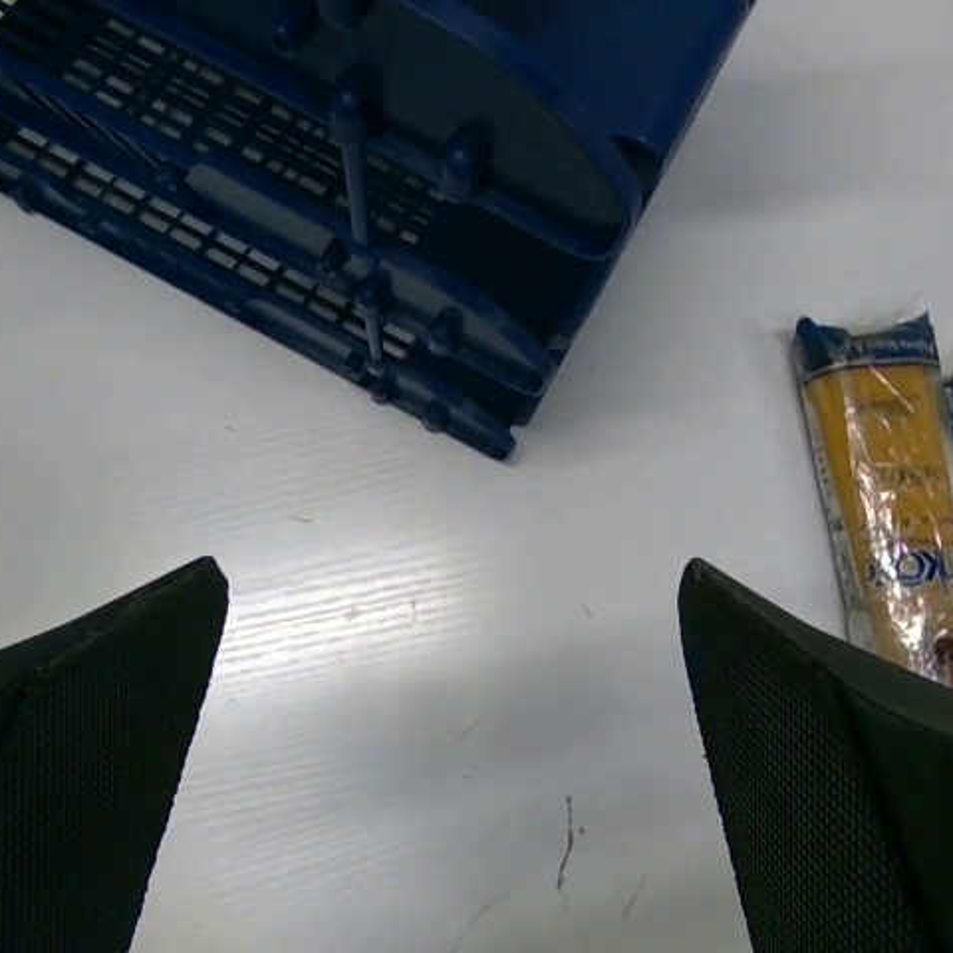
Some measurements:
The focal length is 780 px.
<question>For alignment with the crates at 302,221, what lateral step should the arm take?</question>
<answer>Left 5.3 cm.</answer>
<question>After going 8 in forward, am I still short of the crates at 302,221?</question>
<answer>No.</answer>
